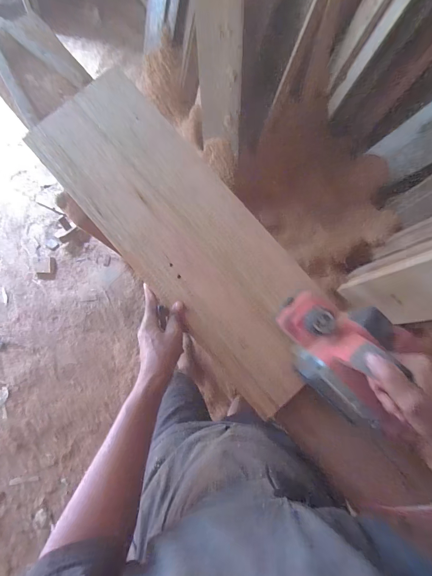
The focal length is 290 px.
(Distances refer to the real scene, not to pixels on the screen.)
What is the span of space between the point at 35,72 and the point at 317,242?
36.66 inches

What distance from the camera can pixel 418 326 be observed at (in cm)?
113.4

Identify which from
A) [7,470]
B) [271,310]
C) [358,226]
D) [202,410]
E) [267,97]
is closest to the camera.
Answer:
[271,310]

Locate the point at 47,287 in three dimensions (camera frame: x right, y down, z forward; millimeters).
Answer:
(-712, -2, 1241)

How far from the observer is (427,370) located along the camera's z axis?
0.337m

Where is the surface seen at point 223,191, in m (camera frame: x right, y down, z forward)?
(0.013, -0.168, 0.511)

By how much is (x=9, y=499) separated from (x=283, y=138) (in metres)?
1.682

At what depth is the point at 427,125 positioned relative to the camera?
0.834 m

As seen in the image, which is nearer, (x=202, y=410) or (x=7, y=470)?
(x=202, y=410)

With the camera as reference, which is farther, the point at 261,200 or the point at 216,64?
the point at 261,200

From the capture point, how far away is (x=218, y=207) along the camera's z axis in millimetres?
508

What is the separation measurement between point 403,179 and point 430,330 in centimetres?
57.0

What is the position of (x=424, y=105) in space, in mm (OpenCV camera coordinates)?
(583, -509, 821)

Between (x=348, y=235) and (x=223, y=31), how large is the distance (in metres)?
0.721

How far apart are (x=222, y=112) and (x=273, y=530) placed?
972 mm

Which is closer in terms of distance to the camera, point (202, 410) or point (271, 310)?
point (271, 310)

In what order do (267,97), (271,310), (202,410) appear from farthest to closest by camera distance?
1. (267,97)
2. (202,410)
3. (271,310)

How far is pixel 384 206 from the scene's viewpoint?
0.980 meters

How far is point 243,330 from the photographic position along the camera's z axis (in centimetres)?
50.0

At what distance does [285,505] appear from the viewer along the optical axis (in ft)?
1.063

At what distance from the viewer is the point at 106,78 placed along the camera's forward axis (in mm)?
526

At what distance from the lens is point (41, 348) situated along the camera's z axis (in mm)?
1217

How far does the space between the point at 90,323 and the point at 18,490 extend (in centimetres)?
70.3
